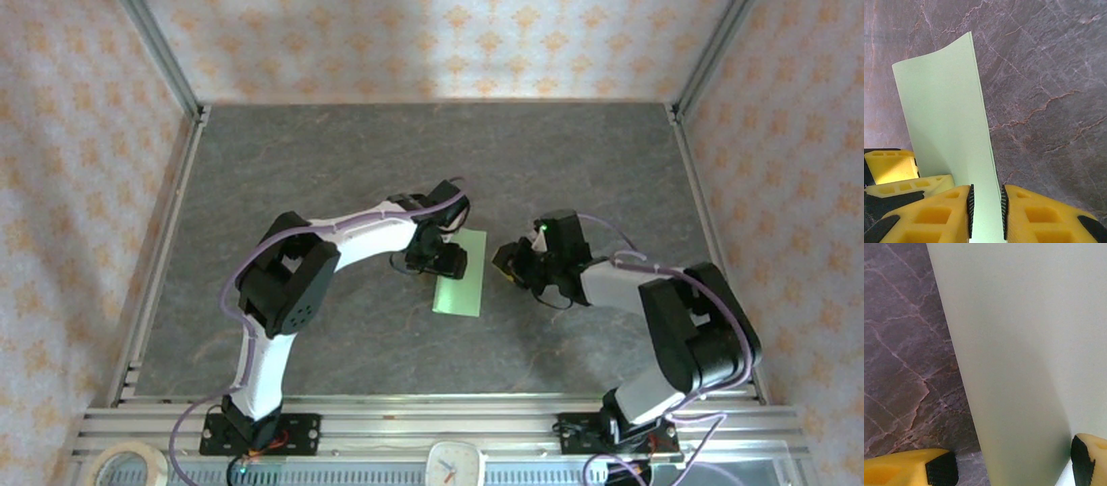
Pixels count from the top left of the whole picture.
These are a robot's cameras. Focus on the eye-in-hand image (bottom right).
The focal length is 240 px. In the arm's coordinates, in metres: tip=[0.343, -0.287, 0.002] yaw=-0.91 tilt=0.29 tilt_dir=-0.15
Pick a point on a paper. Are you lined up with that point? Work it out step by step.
Paper: at (1067, 322)
Where the gripper would land: (1006, 446)
Gap right in the picture ≈ 0.021 m
Gap up in the picture ≈ 0.048 m
Picture right, in the arm's axes = (cos(yaw), sin(yaw)) = (cos(-0.91), sin(-0.91)) = (0.614, -0.790)
Picture up, in the arm's axes = (-sin(yaw), cos(yaw)) = (0.790, 0.614)
Move = gap right × picture right + gap up × picture up = 0.021 × (0.614, -0.790) + 0.048 × (0.790, 0.614) = (0.051, 0.013) m
Target = tip + move = (0.343, -0.287) + (0.051, 0.013) = (0.394, -0.274) m
Distance to move = √(0.051² + 0.013²) = 0.053 m
Lined up (within 0.02 m)? 0.053 ≥ 0.02, so no
